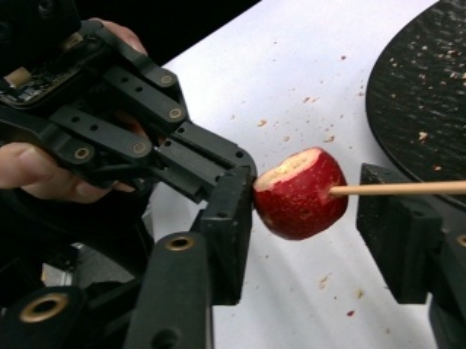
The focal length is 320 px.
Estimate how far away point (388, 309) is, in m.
0.136
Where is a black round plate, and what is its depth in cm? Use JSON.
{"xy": [444, 144], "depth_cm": 15.8}
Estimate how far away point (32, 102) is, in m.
0.137
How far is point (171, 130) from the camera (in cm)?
13.6
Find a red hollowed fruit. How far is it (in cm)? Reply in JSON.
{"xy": [299, 210], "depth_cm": 8.7}
